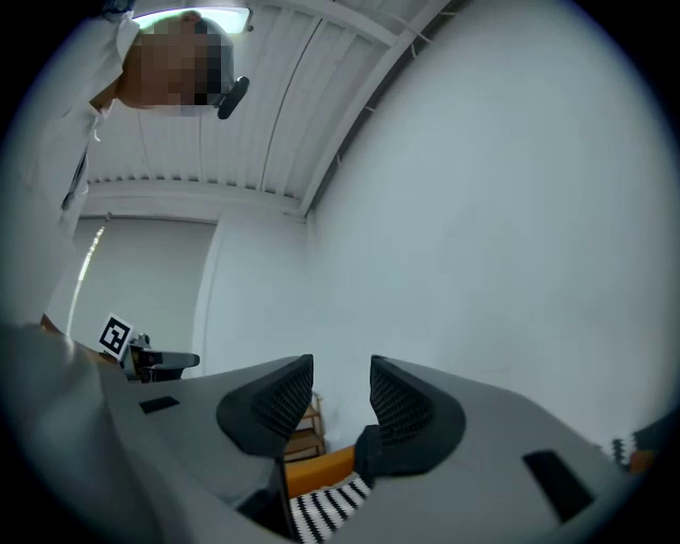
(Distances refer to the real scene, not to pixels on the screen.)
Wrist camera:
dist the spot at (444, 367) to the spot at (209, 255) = 1.90 m
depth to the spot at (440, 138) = 0.57 m
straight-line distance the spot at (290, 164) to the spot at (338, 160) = 0.55 m
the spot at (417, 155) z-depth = 0.69 m
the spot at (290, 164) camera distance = 1.56 m
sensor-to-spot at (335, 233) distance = 1.39 m
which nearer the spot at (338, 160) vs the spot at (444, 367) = The spot at (444, 367)
